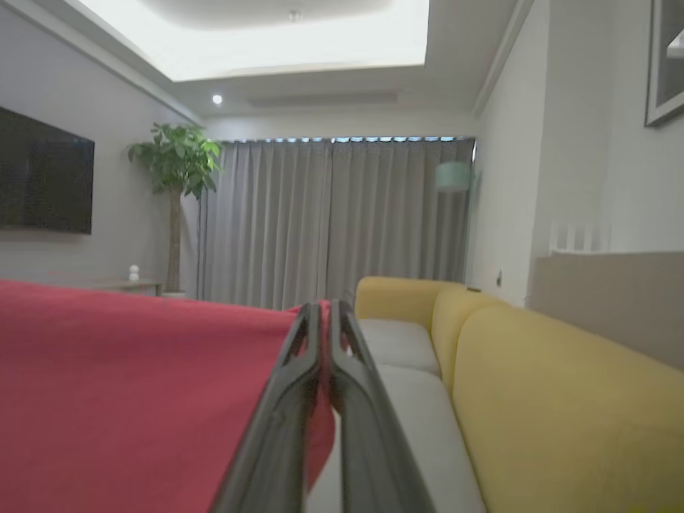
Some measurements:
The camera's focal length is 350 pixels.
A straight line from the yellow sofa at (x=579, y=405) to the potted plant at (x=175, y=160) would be 334.5 centimetres long.
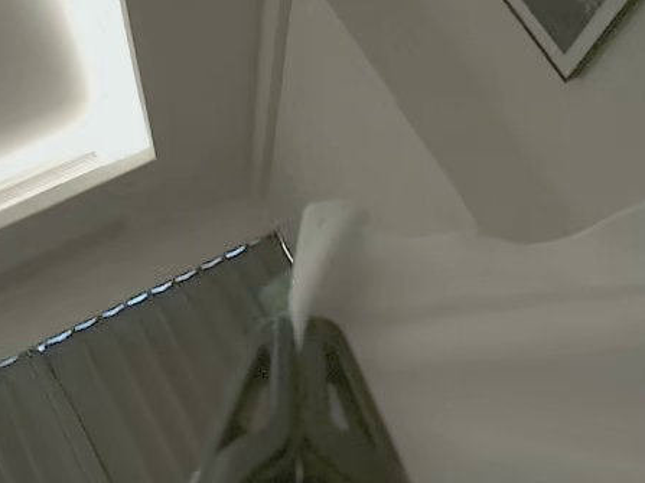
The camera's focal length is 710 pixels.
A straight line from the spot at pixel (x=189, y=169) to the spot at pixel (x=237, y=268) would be 70.6 centimetres long.
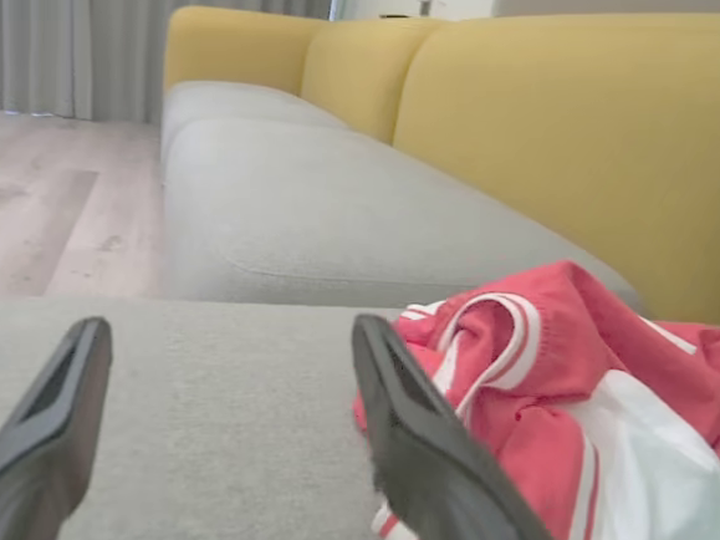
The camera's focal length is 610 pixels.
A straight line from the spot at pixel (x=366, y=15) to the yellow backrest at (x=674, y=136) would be 242.2 centimetres long.
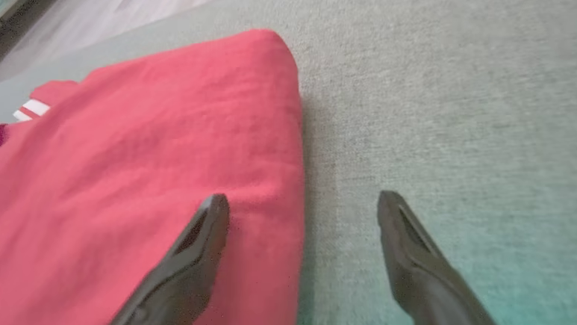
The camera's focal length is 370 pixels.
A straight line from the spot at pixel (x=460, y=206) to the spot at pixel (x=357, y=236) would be 3.4 centimetres long.
